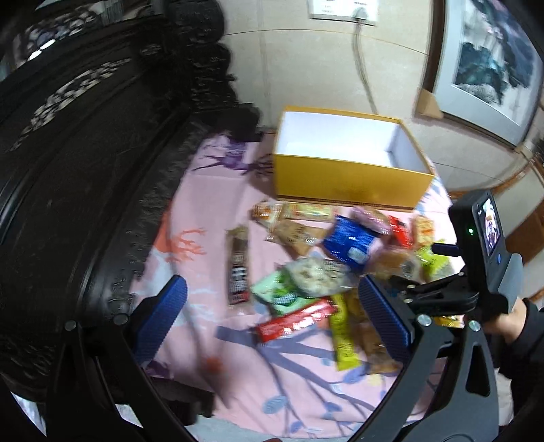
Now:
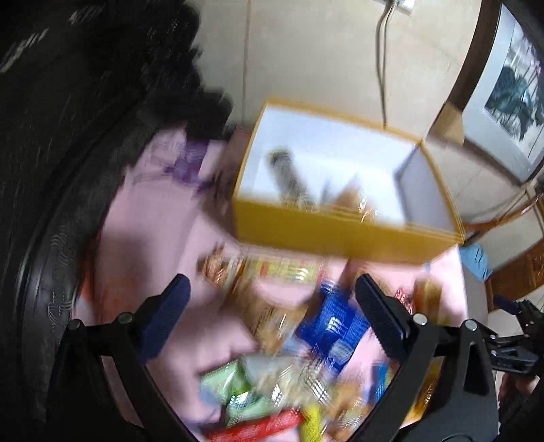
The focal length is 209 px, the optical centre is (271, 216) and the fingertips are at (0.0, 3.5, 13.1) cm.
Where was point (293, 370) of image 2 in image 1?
[320, 266]
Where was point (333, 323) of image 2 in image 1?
[347, 236]
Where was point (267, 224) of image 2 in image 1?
[296, 174]
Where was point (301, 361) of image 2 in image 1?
[326, 261]
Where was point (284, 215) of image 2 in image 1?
[307, 162]
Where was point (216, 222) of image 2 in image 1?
[259, 189]
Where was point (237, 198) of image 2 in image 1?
[276, 155]
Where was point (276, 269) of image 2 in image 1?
[304, 209]
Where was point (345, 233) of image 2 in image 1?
[351, 178]
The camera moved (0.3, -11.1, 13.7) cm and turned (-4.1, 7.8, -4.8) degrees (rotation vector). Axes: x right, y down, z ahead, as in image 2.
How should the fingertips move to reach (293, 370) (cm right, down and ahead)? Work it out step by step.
In image 1: (320, 266)
Lens distortion: too large to triangulate
Estimated depth ≈ 18.2 cm
Right of the camera ≈ 2.3 cm
Down from the camera ≈ 16.8 cm
Offset = (right, down, depth) − fingertips = (2.3, 16.8, 18.2) − (0.0, 3.5, 13.1) = (2.3, 13.3, 5.1) cm
Between the fingers? no
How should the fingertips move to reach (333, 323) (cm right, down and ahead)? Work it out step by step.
In image 1: (347, 236)
Lens distortion: too large to triangulate
Estimated depth ≈ 21.3 cm
Right of the camera ≈ 7.2 cm
Down from the camera ≈ 12.5 cm
Offset = (right, down, depth) − fingertips = (7.2, 12.5, 21.3) − (0.0, 3.5, 13.1) = (7.2, 9.0, 8.2) cm
Between the fingers? no
